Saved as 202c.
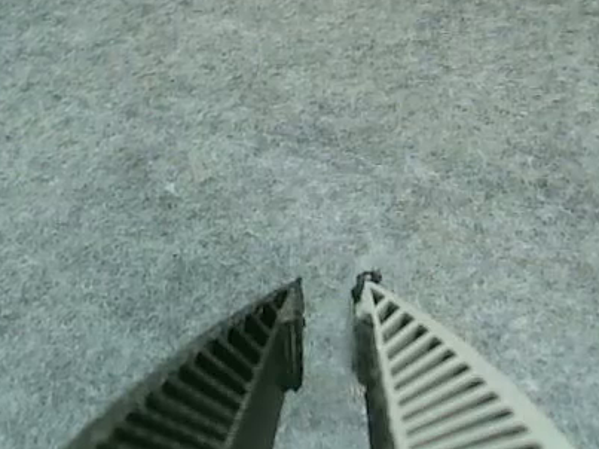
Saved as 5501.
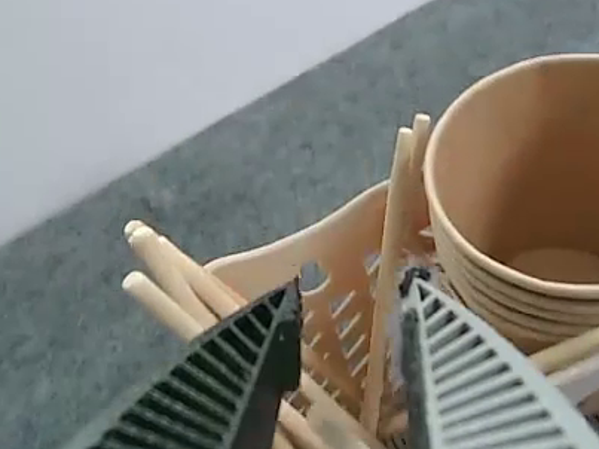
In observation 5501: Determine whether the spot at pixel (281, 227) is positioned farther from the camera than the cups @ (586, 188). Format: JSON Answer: {"estimate": true}
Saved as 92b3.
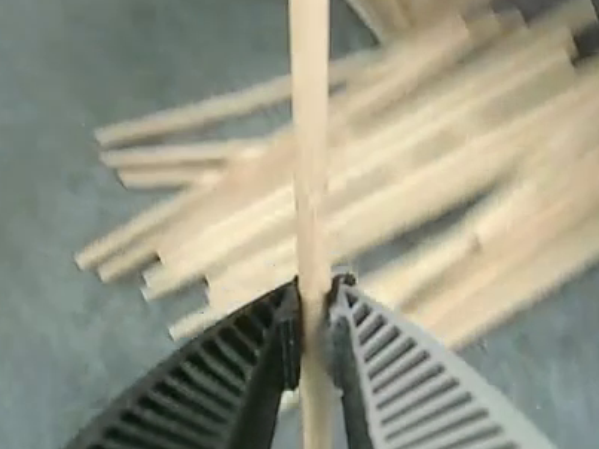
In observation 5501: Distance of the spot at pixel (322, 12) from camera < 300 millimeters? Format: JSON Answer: {"estimate": false}
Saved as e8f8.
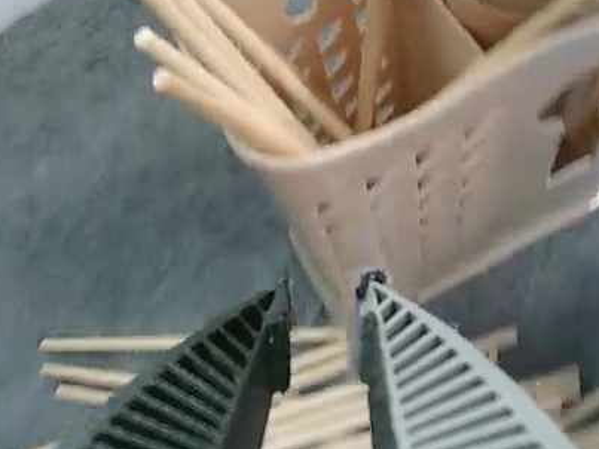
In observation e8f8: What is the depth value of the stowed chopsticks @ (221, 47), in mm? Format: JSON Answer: {"estimate_mm": 176}
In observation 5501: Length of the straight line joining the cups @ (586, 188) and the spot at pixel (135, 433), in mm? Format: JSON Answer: {"estimate_mm": 171}
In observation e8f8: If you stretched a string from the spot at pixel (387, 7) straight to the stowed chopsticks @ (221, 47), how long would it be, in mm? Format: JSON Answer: {"estimate_mm": 71}
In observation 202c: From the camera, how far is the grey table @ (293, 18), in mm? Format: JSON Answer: {"estimate_mm": 270}
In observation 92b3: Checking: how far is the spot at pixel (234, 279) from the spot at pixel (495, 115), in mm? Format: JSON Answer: {"estimate_mm": 119}
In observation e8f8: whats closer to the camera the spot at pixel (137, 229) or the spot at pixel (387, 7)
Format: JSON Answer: {"estimate": "spot at pixel (387, 7)"}
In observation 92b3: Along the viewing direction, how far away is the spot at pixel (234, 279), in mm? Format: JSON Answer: {"estimate_mm": 271}
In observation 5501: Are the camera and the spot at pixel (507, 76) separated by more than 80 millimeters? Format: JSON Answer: {"estimate": true}
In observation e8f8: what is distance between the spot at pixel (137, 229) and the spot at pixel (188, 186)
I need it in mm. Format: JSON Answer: {"estimate_mm": 34}
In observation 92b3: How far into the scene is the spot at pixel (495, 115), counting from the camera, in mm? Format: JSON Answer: {"estimate_mm": 242}
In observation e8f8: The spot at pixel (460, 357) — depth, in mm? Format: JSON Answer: {"estimate_mm": 104}
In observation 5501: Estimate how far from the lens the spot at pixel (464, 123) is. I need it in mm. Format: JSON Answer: {"estimate_mm": 189}
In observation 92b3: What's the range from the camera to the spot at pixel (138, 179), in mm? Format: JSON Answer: {"estimate_mm": 301}
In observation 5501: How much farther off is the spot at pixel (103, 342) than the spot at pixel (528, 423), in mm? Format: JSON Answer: {"estimate_mm": 293}
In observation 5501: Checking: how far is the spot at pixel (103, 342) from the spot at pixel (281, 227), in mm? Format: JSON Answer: {"estimate_mm": 120}
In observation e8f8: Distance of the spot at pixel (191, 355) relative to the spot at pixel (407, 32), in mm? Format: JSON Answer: {"estimate_mm": 163}
